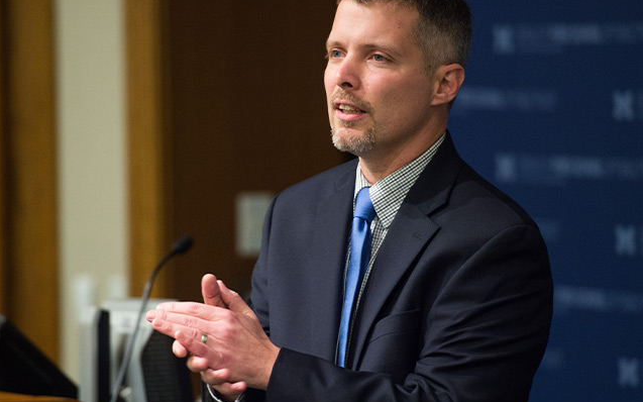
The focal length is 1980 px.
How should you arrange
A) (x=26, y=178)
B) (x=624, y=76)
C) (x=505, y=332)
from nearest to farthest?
1. (x=505, y=332)
2. (x=624, y=76)
3. (x=26, y=178)

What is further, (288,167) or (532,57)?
(288,167)

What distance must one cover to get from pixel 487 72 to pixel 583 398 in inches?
57.0

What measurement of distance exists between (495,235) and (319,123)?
603cm

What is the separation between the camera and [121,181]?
856cm

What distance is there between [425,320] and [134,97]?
534 cm

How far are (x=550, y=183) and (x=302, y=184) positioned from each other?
3849 millimetres

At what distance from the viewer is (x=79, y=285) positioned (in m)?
8.50

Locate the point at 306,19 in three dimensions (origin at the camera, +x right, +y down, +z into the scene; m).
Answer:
(-0.07, -0.82, 8.98)

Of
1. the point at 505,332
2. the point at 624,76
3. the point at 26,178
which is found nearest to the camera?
the point at 505,332

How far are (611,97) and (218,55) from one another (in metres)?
2.16

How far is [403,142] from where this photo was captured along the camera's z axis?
3.35 m

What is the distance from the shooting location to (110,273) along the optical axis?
28.2 feet

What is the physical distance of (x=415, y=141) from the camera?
133 inches

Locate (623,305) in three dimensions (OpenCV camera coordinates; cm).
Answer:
(106, 37, 692)

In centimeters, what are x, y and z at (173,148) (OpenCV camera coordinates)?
(-63, -22, 837)

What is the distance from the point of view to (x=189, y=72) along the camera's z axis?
844 cm

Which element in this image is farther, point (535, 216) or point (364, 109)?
point (535, 216)

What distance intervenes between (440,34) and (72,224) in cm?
533

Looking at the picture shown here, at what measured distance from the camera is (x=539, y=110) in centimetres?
750

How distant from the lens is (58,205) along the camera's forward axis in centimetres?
844

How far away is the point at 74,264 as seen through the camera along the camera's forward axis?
8.54 metres

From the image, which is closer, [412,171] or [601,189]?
[412,171]
